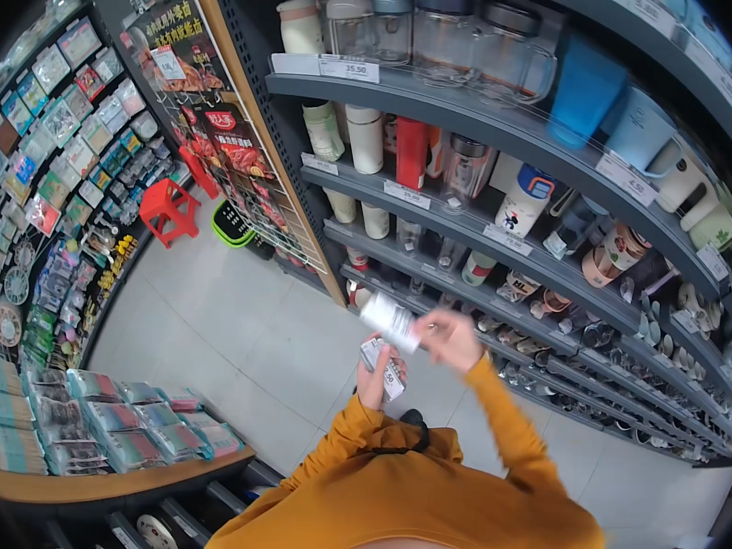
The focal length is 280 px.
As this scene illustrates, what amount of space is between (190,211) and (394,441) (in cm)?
221.8

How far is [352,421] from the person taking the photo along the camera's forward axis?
1.271ft

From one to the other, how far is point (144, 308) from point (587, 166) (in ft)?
8.683

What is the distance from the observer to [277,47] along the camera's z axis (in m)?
0.345

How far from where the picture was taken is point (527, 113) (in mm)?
291

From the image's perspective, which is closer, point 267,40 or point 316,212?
point 267,40

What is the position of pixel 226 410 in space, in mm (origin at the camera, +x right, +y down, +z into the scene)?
(-903, 875, 1493)

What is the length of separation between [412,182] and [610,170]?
37.1 centimetres

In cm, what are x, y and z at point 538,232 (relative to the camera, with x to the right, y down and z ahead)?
(35.6, -8.9, 49.5)

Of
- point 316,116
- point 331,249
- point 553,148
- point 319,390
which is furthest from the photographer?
point 319,390

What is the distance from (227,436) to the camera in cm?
114.0

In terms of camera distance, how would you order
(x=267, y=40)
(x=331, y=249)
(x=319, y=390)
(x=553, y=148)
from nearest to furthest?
1. (x=553, y=148)
2. (x=267, y=40)
3. (x=331, y=249)
4. (x=319, y=390)

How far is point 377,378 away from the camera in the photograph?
1.335 feet

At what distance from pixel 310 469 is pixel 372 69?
60.6cm

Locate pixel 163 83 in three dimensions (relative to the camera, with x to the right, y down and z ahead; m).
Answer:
(-0.521, -0.495, 0.449)

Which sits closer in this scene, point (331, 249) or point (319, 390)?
point (331, 249)

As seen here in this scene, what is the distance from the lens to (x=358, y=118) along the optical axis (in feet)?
1.548

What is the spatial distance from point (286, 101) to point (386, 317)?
0.454 m

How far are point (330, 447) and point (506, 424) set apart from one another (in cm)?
27.7

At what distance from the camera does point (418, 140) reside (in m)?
0.433

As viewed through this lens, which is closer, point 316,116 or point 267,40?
point 267,40

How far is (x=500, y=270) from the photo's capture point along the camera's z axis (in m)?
0.714

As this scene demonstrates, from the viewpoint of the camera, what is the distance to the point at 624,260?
0.336m
